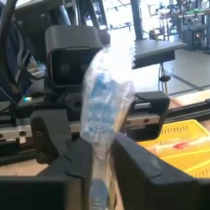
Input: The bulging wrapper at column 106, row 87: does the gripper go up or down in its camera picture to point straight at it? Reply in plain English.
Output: Should be up.
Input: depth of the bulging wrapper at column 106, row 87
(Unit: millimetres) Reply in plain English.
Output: Maybe 87 mm.
